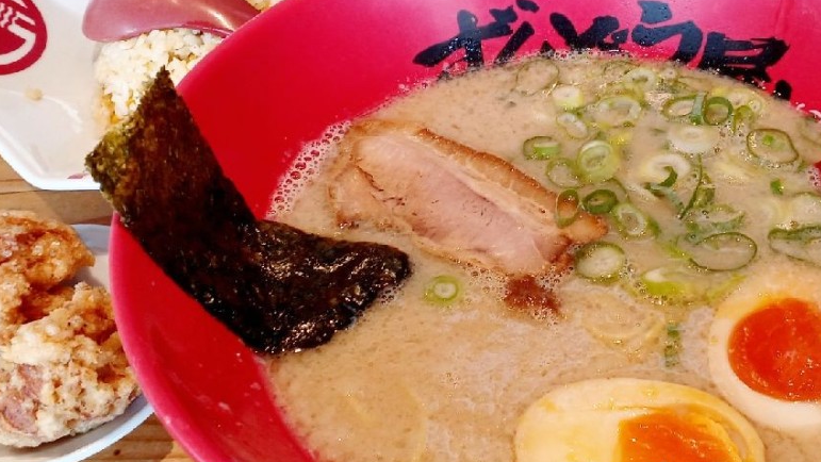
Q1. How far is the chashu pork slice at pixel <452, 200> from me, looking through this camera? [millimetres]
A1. 493 millimetres or so.

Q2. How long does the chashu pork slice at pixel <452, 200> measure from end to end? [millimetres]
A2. Around 83 millimetres long.

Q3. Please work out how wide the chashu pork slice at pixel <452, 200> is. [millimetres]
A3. About 34 millimetres.

